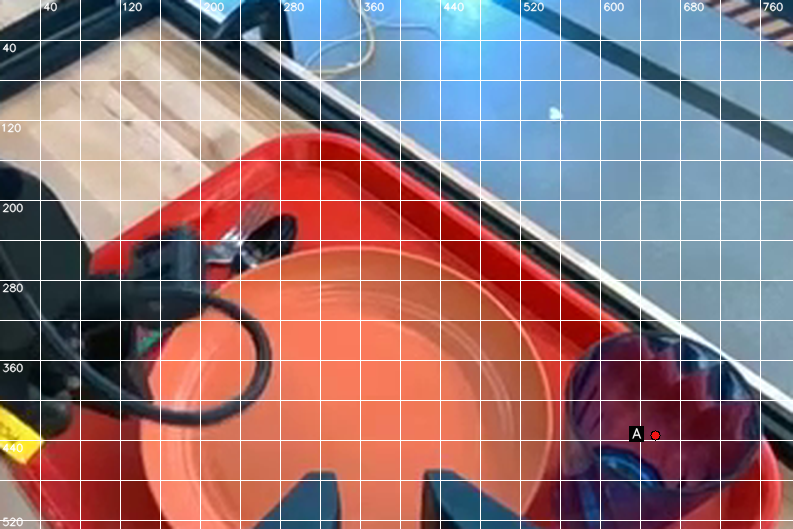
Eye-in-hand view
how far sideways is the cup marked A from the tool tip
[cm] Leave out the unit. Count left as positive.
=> -17.8
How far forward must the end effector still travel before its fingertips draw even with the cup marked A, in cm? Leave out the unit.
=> 29.4
